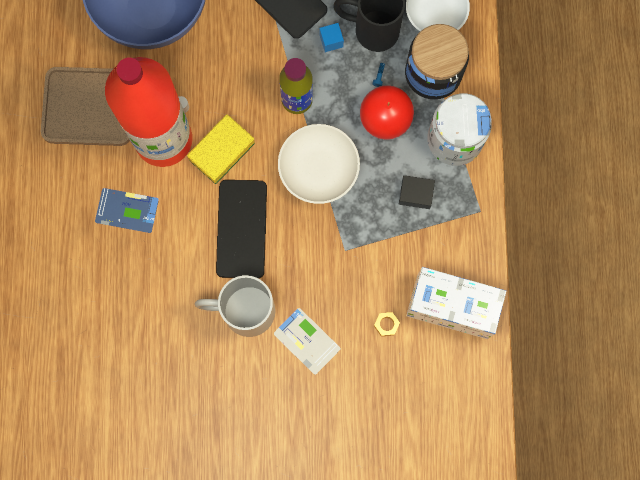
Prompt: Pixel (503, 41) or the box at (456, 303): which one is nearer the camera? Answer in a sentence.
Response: That would be the box at (456, 303).

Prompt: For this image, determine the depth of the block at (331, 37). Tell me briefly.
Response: 1.67 metres, roughly.

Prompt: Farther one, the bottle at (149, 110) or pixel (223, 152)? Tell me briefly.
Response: Looks like pixel (223, 152).

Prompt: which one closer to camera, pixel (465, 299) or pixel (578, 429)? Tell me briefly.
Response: Pixel (465, 299).

